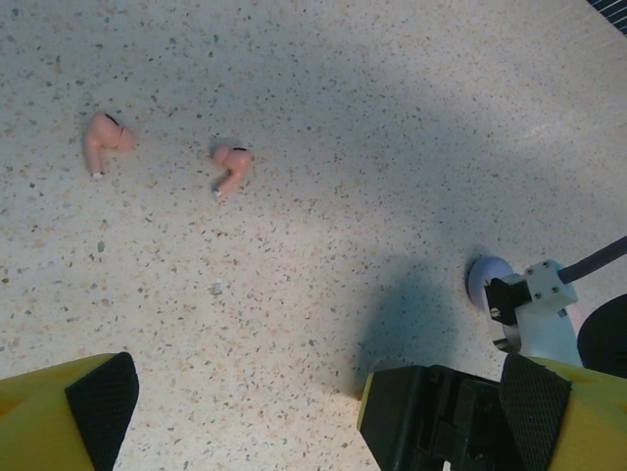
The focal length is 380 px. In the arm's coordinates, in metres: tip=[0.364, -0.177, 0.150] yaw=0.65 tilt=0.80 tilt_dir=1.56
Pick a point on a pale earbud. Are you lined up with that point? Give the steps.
Pale earbud: at (105, 132)
Where the gripper would land if it went straight down: (186, 324)
Gap right in the picture: about -0.047 m
Gap up in the picture: about 0.096 m
Picture right, in the arm's axes = (cos(yaw), sin(yaw)) = (cos(0.65), sin(0.65)) = (0.796, 0.605)
Picture up, in the arm's axes = (-sin(yaw), cos(yaw)) = (-0.605, 0.796)
Move = gap right * picture right + gap up * picture up = -0.047 * (0.796, 0.605) + 0.096 * (-0.605, 0.796) = (-0.095, 0.048) m
New position = tip + move = (0.364, -0.177) + (-0.095, 0.048) = (0.269, -0.129) m
Distance to move = sqrt((-0.095)^2 + 0.048^2) = 0.106 m
Lined up (within 0.02 m)? 0.106 >= 0.02, so no
